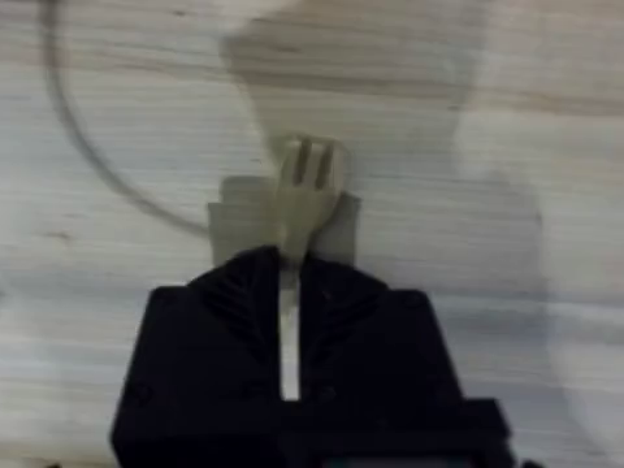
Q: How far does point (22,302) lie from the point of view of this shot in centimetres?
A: 22.7 cm
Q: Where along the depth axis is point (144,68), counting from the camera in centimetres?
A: 16.3 cm
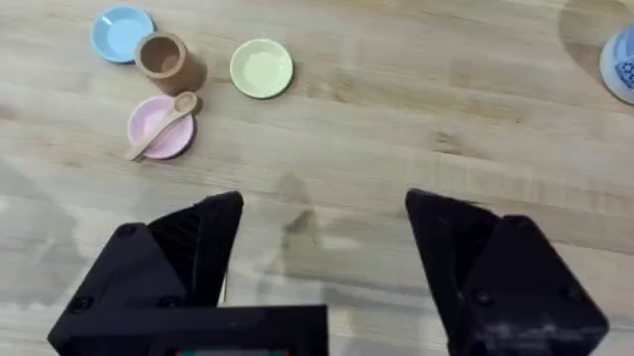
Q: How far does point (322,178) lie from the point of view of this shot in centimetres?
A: 45.1 cm
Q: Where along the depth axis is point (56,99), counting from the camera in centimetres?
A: 45.8 cm
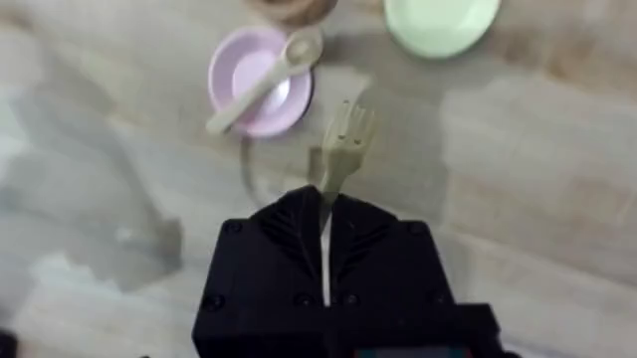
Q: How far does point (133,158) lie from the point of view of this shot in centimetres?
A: 31.1 cm
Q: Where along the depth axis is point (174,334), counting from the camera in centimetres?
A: 35.3 cm
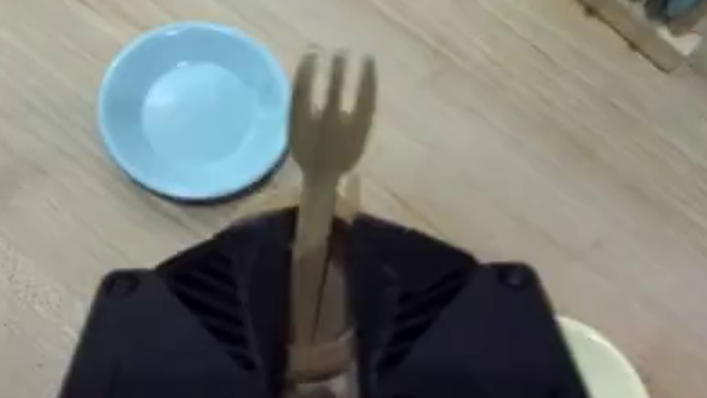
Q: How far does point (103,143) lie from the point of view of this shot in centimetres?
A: 26.3 cm
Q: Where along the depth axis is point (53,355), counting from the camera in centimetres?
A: 23.5 cm
